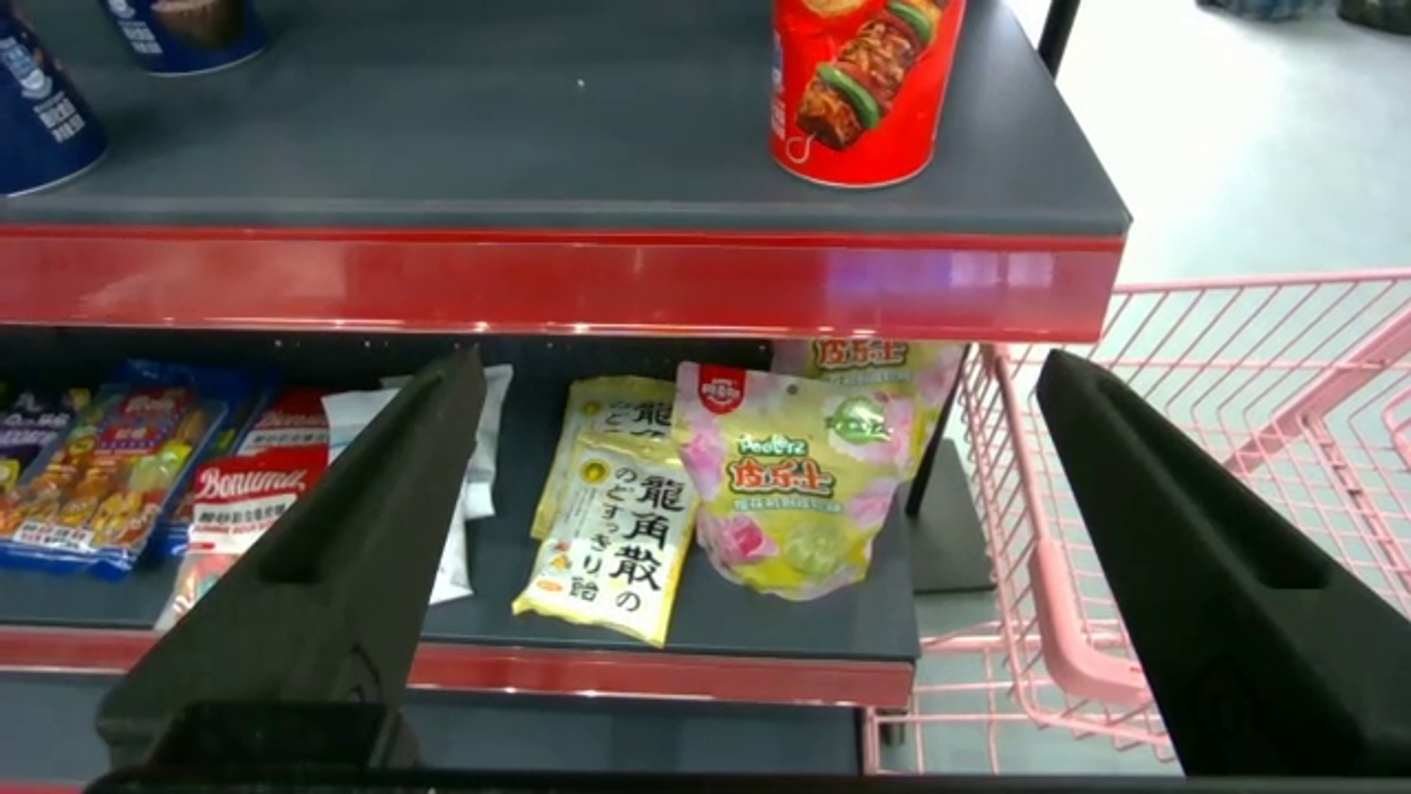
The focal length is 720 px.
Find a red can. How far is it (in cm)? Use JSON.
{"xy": [865, 51], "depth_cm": 23.7}
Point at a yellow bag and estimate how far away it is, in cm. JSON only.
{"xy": [605, 576], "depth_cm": 61.8}
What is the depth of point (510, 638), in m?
0.601
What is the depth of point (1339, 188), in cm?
186.8
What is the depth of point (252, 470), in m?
0.658
